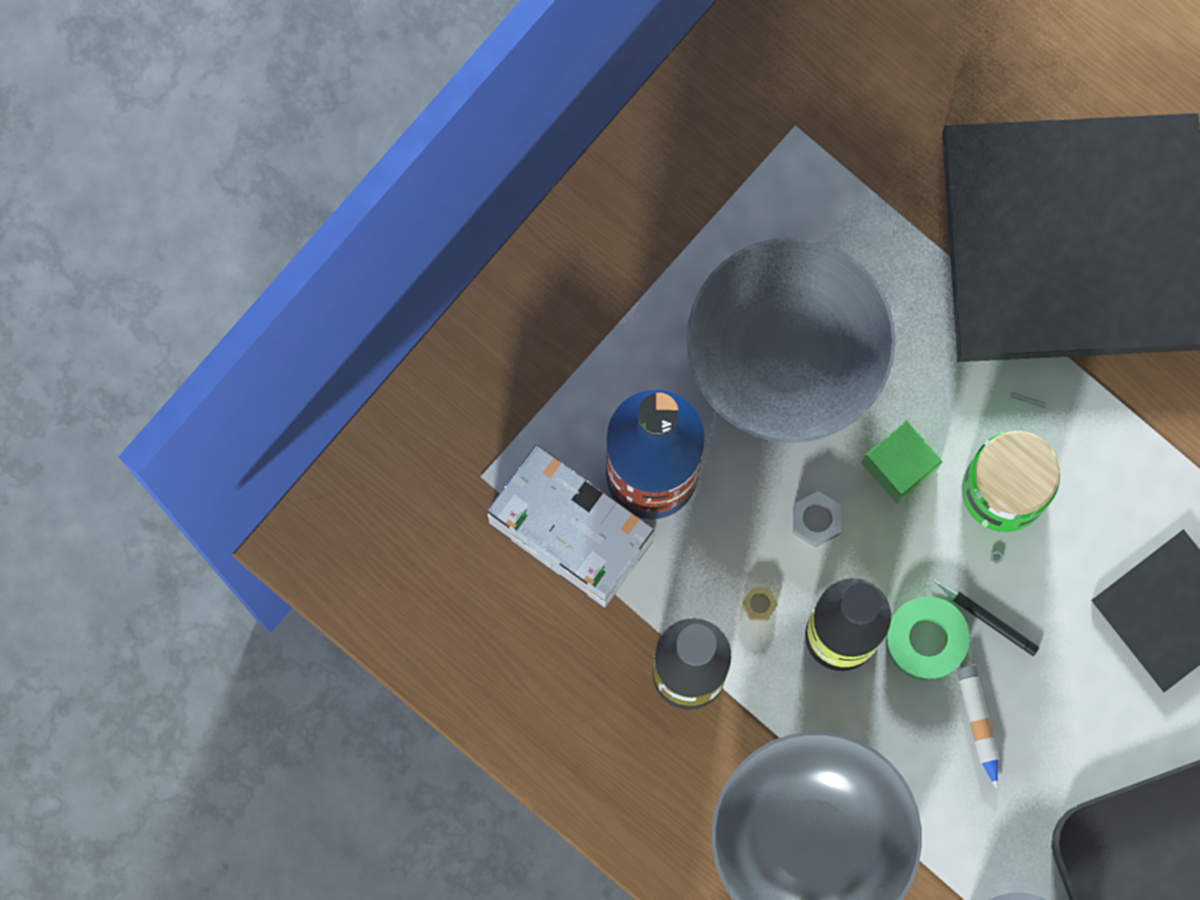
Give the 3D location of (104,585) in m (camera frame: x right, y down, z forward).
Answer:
(-0.517, 0.141, 3.726)

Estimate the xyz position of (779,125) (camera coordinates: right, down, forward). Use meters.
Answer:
(0.151, -0.273, 3.003)

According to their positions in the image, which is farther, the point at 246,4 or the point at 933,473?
the point at 246,4

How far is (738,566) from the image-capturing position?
294.2 cm

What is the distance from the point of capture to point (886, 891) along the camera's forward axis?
2.868 metres

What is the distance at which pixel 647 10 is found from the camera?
3.042 metres

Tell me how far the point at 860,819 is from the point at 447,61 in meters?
1.219

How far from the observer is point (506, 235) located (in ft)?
10.613

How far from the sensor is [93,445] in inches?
147.62

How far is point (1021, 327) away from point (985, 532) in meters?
0.172

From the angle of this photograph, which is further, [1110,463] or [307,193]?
[307,193]

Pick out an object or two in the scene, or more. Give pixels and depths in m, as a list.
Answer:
- bowl [816, 823]: 2.905 m
- bottle [691, 663]: 2.702 m

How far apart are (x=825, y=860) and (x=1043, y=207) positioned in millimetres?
569

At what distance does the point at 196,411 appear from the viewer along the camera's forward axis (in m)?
2.659

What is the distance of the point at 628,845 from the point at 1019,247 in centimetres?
59.0

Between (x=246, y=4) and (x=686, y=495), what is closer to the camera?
(x=686, y=495)

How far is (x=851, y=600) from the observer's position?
8.875ft

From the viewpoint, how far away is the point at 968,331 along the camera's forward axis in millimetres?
2945
